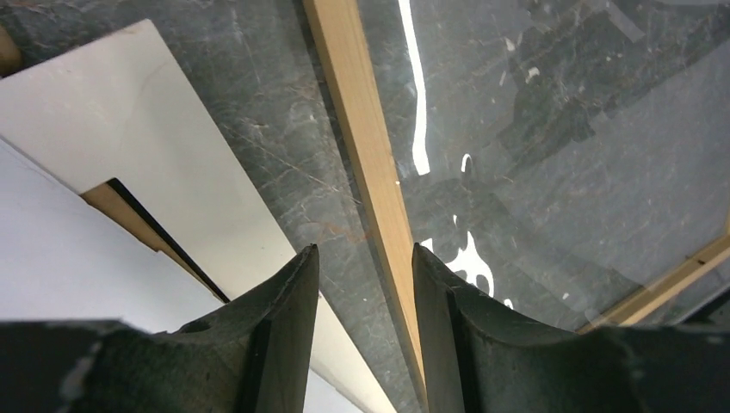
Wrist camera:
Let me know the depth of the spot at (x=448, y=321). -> 8.2cm
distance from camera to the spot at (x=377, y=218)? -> 19.2cm
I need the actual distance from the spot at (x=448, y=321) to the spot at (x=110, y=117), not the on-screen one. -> 12.0cm
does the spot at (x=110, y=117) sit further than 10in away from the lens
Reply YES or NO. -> NO
